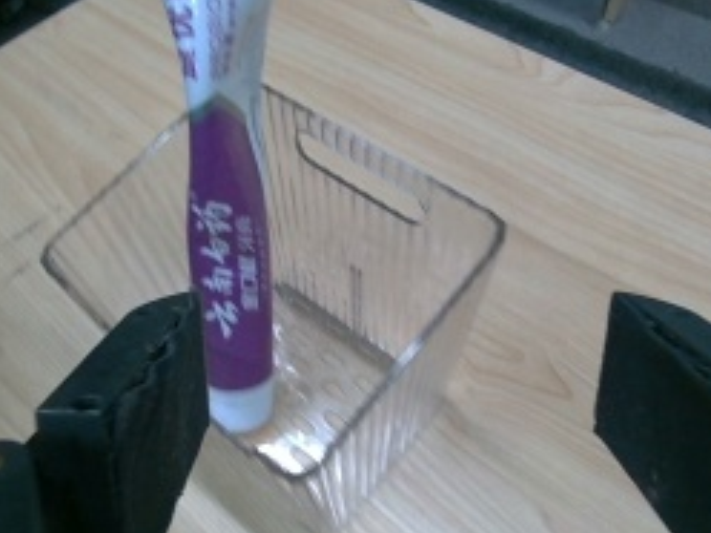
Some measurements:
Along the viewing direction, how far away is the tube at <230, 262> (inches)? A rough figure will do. Approximately 8 in.
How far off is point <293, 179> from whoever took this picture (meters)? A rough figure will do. Approximately 0.23 m.
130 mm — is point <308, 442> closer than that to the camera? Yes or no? No.
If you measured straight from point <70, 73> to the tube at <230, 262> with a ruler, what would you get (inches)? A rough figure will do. Approximately 10 in.
